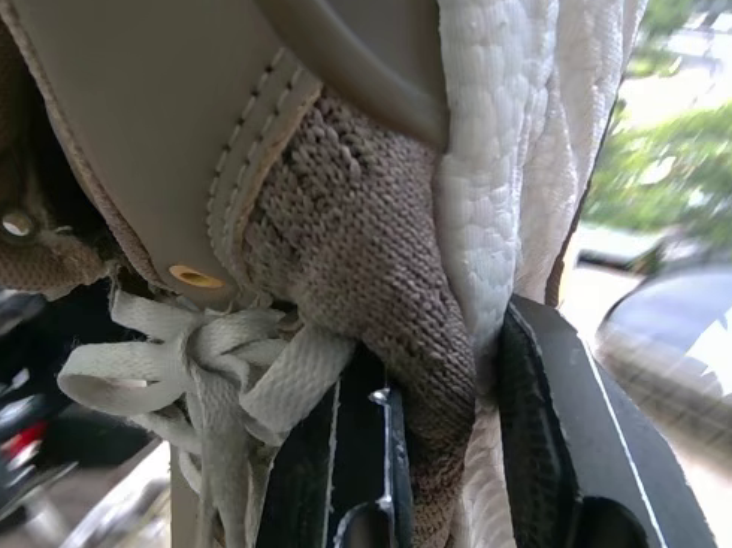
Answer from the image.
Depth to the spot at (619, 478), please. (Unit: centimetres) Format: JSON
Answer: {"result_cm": 6.1}
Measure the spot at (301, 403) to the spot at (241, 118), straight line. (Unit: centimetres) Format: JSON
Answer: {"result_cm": 3.6}
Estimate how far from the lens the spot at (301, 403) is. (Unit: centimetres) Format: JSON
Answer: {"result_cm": 7.6}
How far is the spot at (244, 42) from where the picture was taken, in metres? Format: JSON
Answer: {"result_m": 0.062}
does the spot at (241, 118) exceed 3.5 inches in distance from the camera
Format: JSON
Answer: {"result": false}
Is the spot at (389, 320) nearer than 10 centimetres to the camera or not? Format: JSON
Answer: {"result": true}
